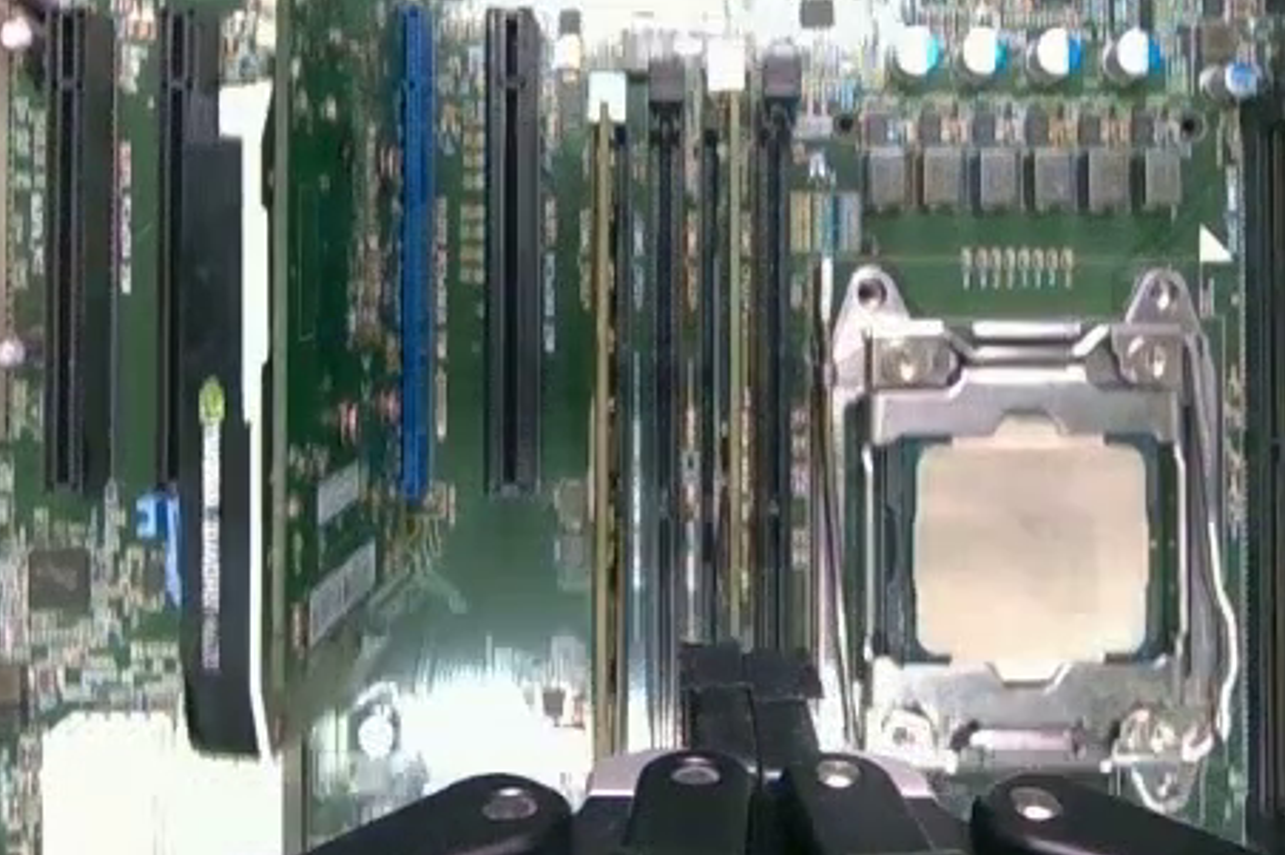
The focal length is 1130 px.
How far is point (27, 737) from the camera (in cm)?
21.1
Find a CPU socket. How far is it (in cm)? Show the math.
Location: (1019, 538)
Edge pixels: (817, 533), (1220, 540)
Span in pixels = √((1220 - 817)² + (540 - 533)²) = 403 px
Real span ≈ 7.7 cm
Depth = focal length × real span / span in pixels = 1130 × 7.7 / 403 = 21.6 cm
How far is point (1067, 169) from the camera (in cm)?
20.9
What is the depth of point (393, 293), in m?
0.196
